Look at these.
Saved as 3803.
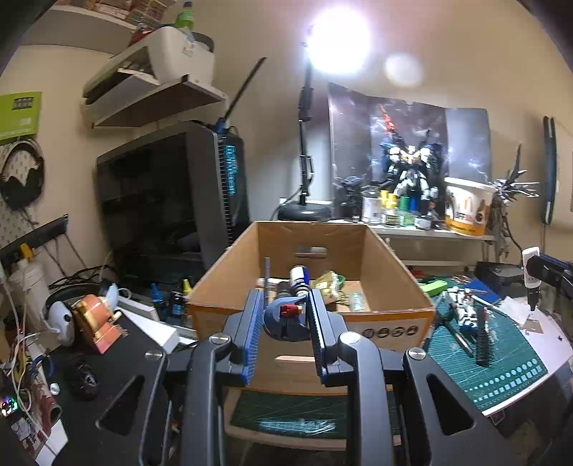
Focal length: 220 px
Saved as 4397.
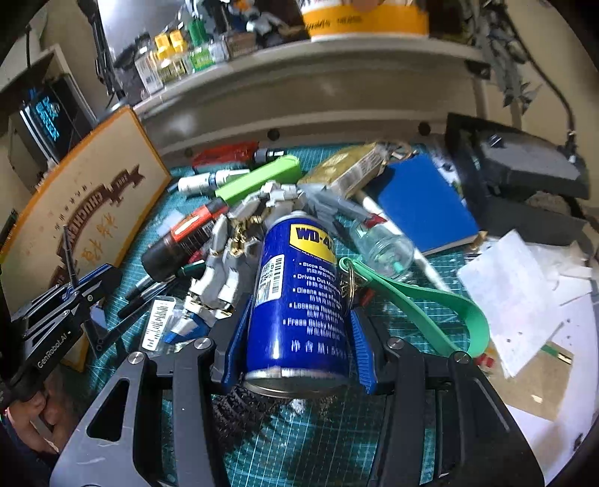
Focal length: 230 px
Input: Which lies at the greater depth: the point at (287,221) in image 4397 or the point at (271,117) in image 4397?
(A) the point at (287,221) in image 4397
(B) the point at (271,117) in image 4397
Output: B
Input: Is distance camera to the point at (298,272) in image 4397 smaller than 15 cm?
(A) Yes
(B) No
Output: A
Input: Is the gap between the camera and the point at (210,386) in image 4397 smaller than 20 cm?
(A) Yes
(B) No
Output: A
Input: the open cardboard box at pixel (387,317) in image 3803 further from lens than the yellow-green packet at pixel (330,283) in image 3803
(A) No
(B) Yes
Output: A
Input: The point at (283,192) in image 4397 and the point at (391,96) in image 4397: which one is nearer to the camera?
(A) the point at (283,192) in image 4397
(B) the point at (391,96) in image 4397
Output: A
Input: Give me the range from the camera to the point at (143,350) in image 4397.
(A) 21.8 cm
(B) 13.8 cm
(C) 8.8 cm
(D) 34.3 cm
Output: B
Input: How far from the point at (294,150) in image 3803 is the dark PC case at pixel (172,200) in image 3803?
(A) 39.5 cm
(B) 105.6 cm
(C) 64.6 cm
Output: A
